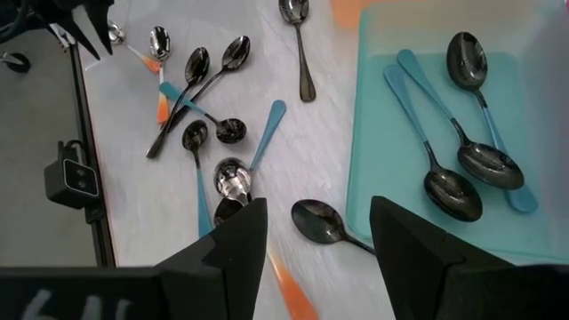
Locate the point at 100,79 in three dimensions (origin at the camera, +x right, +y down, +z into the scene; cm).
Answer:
(-30.0, -13.3, 45.8)

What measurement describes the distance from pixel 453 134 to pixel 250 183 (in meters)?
0.22

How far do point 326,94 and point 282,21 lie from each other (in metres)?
0.15

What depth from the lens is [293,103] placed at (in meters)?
0.36

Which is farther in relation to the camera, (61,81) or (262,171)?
(61,81)

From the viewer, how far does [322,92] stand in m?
0.36

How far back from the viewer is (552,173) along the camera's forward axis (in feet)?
0.85

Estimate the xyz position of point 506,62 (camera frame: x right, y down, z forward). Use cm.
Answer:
(25.0, -11.4, 32.7)

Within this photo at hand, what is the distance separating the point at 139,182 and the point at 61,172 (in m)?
0.08

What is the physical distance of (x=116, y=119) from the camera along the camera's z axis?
1.357 feet

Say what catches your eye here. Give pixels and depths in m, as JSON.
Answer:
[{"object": "black spoon", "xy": [321, 220], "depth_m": 0.276}]

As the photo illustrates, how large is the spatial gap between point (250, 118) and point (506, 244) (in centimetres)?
29.5

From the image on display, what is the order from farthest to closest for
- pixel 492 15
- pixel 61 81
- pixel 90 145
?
1. pixel 61 81
2. pixel 90 145
3. pixel 492 15

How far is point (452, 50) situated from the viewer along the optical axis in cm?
32.2

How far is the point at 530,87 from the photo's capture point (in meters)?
0.30

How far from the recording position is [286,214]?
304mm

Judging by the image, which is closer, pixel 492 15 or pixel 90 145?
pixel 492 15

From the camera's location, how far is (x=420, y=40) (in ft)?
1.18
